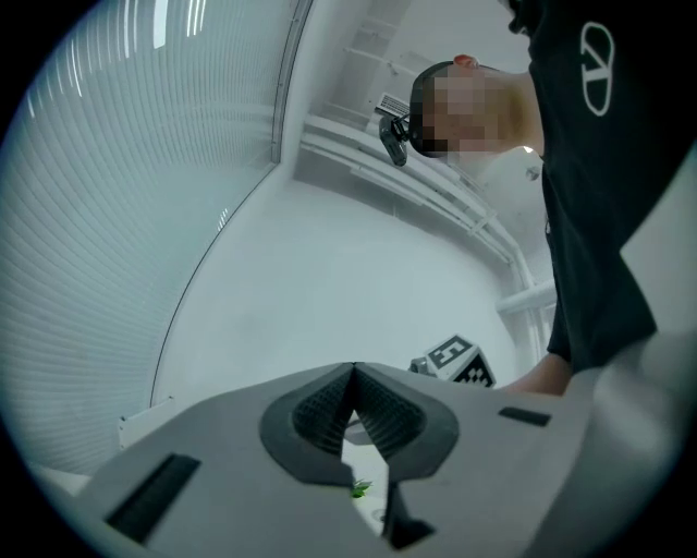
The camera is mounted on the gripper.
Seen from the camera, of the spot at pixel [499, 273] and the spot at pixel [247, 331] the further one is the spot at pixel [499, 273].
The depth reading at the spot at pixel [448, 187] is 4.6 ft.
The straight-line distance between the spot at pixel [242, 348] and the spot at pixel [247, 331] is 0.3 ft.
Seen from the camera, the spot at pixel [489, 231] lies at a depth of 5.7 ft.
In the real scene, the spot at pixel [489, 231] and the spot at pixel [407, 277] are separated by 4.9 ft, point to point.
